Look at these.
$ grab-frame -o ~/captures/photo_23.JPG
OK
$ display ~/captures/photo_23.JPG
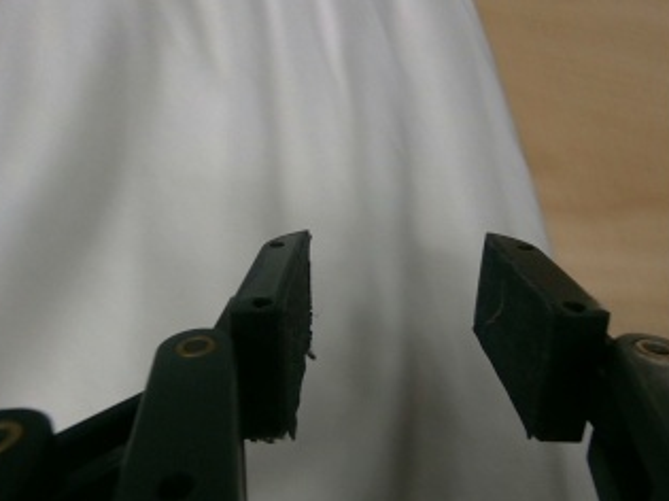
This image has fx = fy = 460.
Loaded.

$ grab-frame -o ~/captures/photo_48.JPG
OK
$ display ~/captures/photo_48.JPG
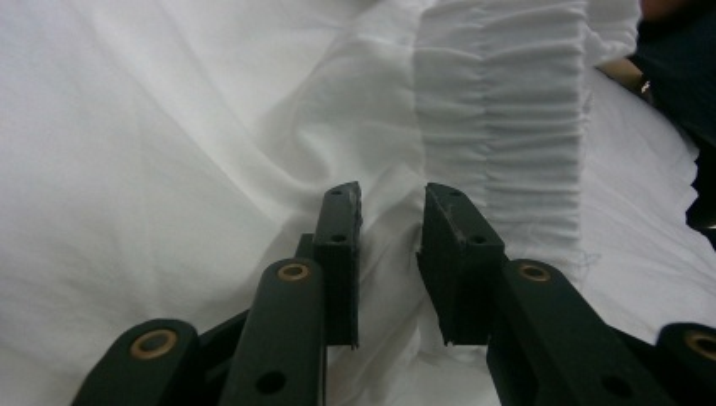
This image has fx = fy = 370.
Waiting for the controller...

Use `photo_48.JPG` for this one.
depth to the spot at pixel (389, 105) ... 13.0 centimetres
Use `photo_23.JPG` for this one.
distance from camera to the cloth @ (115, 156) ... 15.7 centimetres
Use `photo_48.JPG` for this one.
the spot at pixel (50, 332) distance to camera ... 10.1 centimetres
